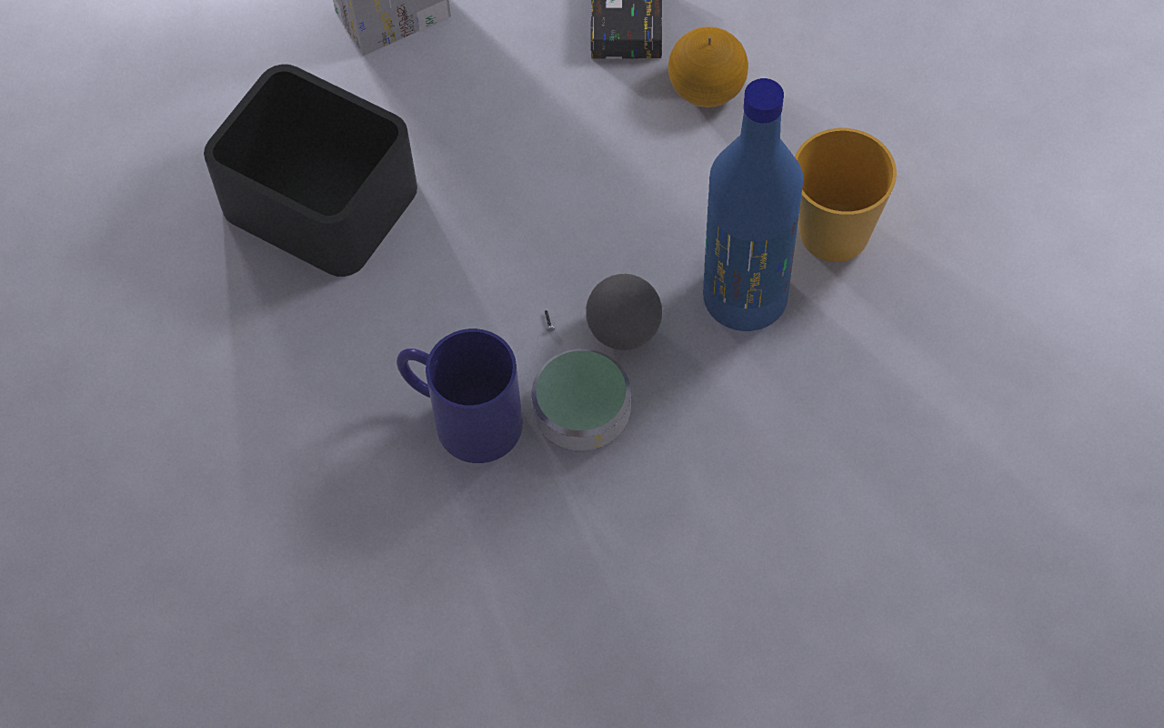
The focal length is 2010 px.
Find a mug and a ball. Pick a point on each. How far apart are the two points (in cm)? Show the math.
Mug: pixel (470, 381), depth ≈ 174.0 cm
Ball: pixel (624, 311), depth ≈ 171.6 cm
Gap in the image plane ≈ 14.6 cm
Depth gap = 174.0 − 171.6 = 2.4 cm
Distance = √(gap in the image plane² + depth gap²) = √(14.6² + 2.4²) = 14.8 cm
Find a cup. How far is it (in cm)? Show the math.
Pixel: (842, 185)
Opposite edges: (843, 129), (850, 259)
Apparent size = √((850 − 843)² + (259 − 129)²) = 130 px
Real size ≈ 11.7 cm
Depth = focal length × real size ÷ apparent size = 2010 × 11.7 ÷ 130 = 180.9 cm
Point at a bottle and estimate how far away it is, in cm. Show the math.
Pixel: (752, 217)
Opposite edges: (708, 201), (799, 207)
Apparent size = √((799 − 708)² + (207 − 201)²) = 91 px
Real size ≈ 7.4 cm
Depth = focal length × real size ÷ apparent size = 2010 × 7.4 ÷ 91 = 163.5 cm
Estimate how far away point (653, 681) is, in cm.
162.4
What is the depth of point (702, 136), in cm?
187.6
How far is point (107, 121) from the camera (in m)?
1.90
